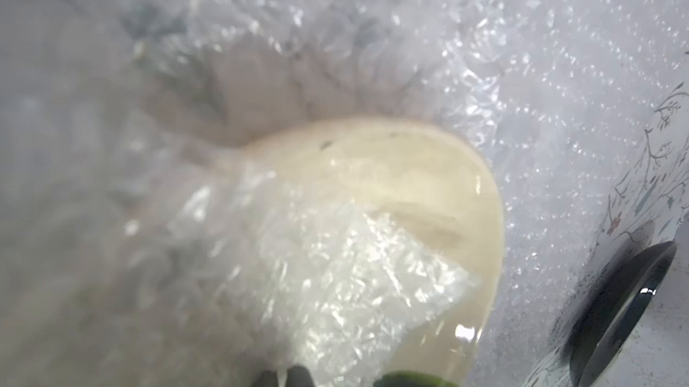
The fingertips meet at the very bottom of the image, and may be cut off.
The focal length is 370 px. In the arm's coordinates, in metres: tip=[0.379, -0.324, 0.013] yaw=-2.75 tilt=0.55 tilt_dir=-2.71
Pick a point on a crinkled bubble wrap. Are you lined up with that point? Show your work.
Crinkled bubble wrap: at (123, 9)
Spot straight below the gripper: (281, 360)
Gap right in the picture: about -0.025 m
Gap up in the picture: about 0.084 m
Picture right, in the arm's axes = (cos(yaw), sin(yaw)) = (cos(-2.75), sin(-2.75)) = (-0.924, -0.382)
Picture up, in the arm's axes = (-sin(yaw), cos(yaw)) = (0.382, -0.924)
Move = gap right * picture right + gap up * picture up = -0.025 * (-0.924, -0.382) + 0.084 * (0.382, -0.924) = (0.055, -0.068) m
Goal = tip + move = (0.379, -0.324) + (0.055, -0.068) = (0.434, -0.392) m
Distance to move = sqrt(0.055^2 + (-0.068)^2) = 0.087 m
Lined up (within 0.02 m)? 0.087 >= 0.02, so no
